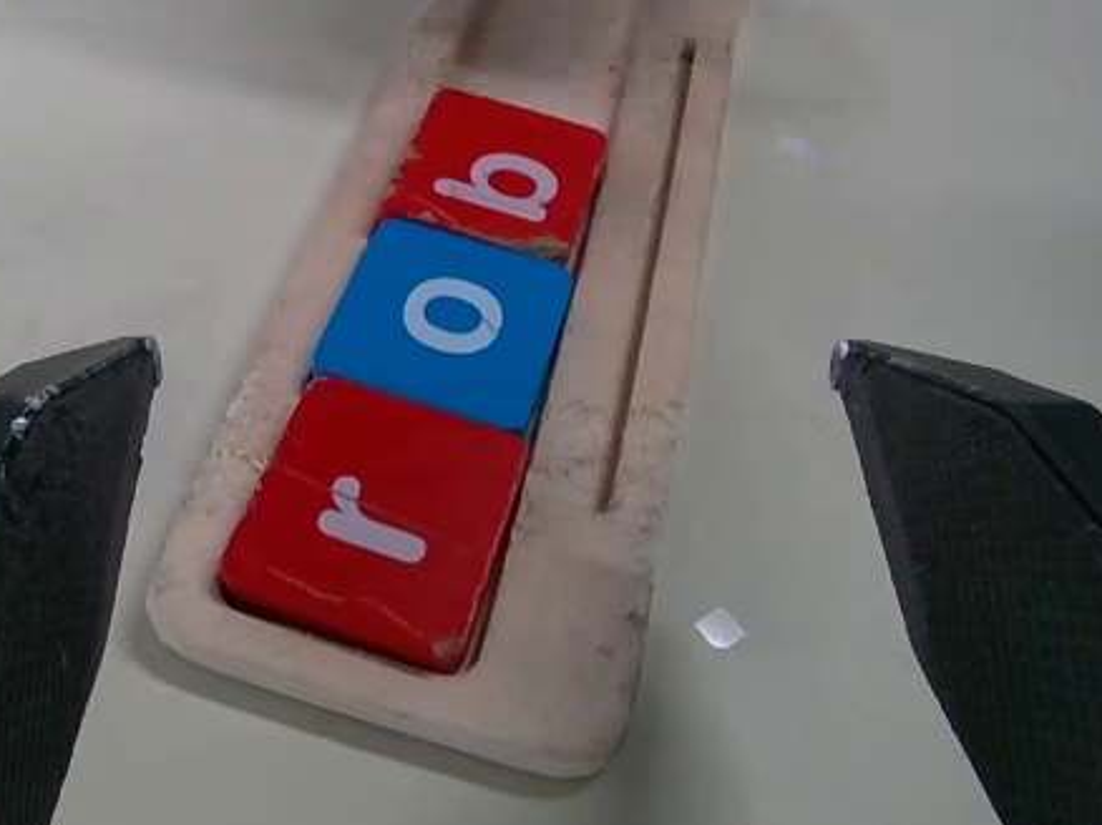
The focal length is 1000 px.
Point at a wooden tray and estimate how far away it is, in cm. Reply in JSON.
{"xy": [605, 36], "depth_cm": 20.3}
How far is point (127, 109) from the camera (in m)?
0.189
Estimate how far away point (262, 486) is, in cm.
13.1
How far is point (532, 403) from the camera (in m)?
0.140
